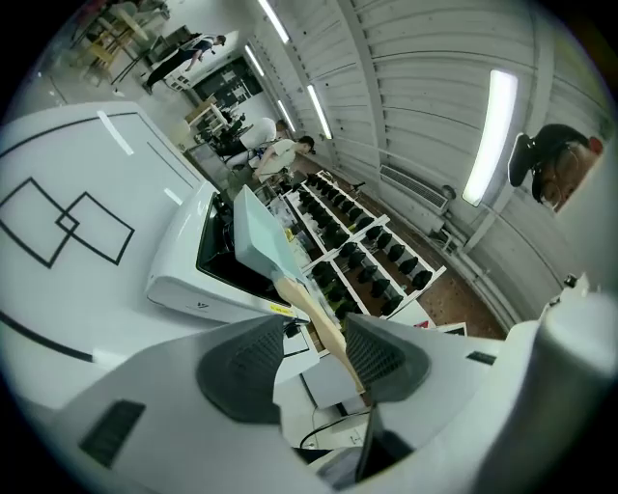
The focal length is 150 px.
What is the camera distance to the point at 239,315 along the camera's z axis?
0.198 metres

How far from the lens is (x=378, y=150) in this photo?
2034 millimetres

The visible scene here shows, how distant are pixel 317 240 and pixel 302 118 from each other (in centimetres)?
446.1

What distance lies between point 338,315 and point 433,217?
1.879m

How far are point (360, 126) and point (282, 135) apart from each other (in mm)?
3277

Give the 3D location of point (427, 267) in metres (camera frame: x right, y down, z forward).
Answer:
(1.275, 0.237, 1.334)

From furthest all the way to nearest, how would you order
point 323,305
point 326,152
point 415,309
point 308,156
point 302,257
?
point 308,156 > point 326,152 > point 302,257 > point 323,305 > point 415,309

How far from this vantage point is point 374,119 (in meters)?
1.661

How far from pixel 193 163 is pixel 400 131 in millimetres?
2569

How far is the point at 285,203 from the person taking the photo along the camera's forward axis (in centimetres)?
282.3

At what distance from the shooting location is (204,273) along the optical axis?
14.3 cm

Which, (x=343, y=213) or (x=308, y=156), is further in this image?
(x=308, y=156)

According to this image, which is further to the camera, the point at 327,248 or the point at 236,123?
the point at 236,123

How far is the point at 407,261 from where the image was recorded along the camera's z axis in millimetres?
1434

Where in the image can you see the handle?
[324, 322]

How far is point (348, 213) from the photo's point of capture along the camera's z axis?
2203mm

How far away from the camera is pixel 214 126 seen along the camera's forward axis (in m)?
2.687

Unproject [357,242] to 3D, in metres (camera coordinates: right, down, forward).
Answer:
(0.626, -0.045, 1.872)
